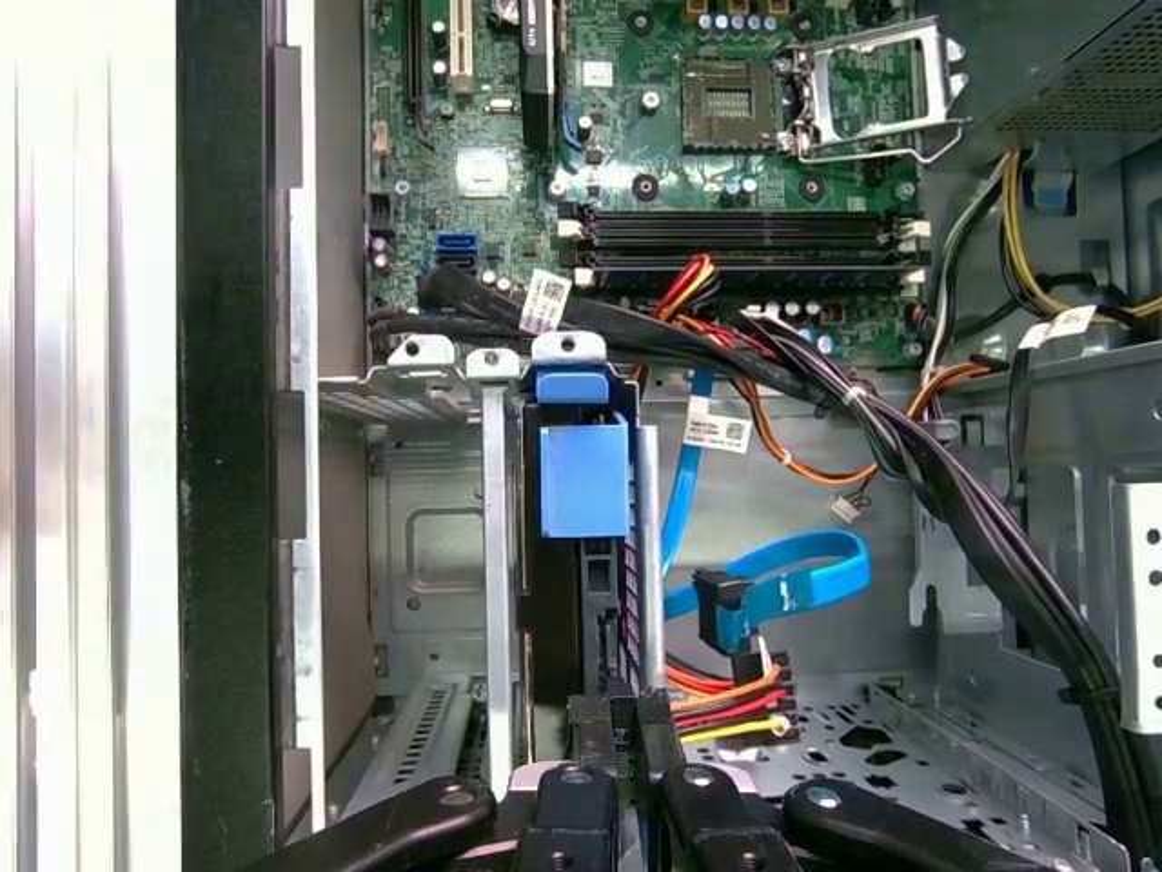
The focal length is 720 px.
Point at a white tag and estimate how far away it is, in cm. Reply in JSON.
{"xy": [547, 298], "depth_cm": 23.5}
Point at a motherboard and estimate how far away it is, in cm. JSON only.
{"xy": [594, 144], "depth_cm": 31.4}
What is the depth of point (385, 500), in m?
0.315
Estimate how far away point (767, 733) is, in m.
0.188
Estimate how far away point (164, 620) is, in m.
0.312
